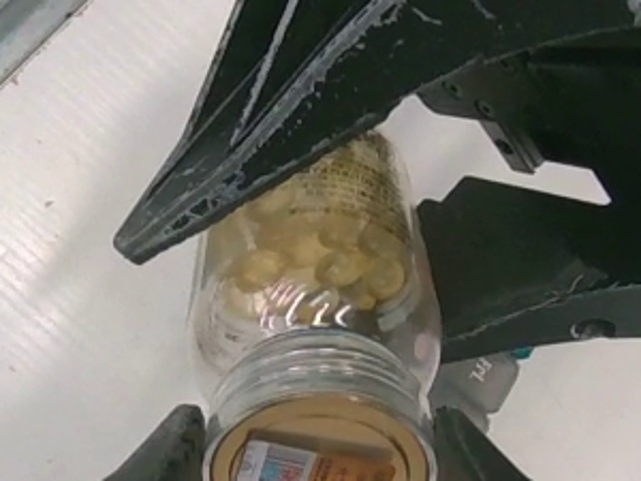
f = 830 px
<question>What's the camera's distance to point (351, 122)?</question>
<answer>About 15.2 centimetres.</answer>
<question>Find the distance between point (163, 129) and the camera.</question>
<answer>About 34.1 centimetres.</answer>
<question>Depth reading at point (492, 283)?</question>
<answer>About 18.5 centimetres.</answer>
